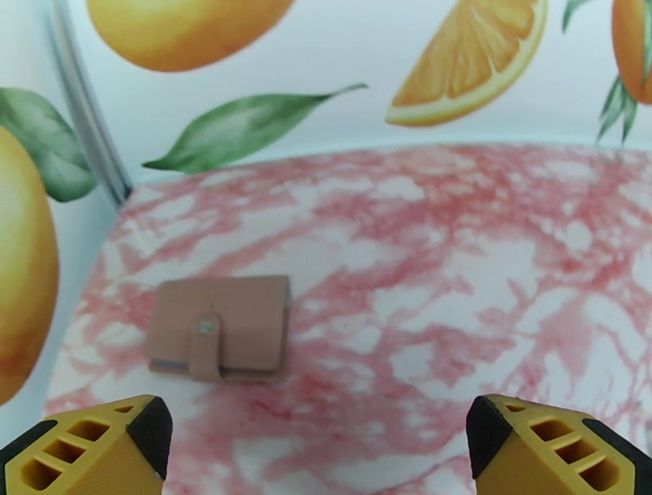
**Question:** depth from camera for the tan wallet located at (221, 327)
Answer in cm.
**Answer:** 22.3 cm

**Question:** which is deeper the spot at (528, 308) or the spot at (112, 305)
**Answer:** the spot at (112, 305)

**Question:** Please tell me the depth of the spot at (187, 98) as seen from the camera. Answer in cm.
**Answer:** 36.4 cm

**Question:** Is the spot at (144, 353) nearer the camera than the spot at (536, 92) is? True or false?
**Answer:** true

